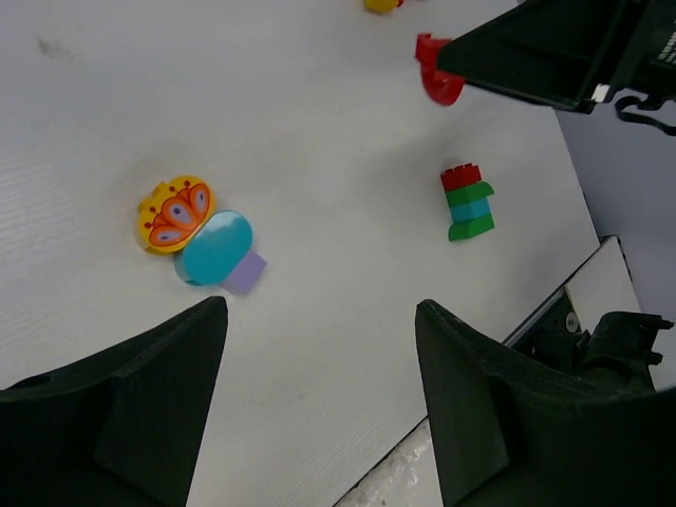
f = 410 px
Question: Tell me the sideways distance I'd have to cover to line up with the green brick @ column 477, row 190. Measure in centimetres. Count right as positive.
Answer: 16.9

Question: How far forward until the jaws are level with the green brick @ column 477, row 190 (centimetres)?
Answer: 27.9

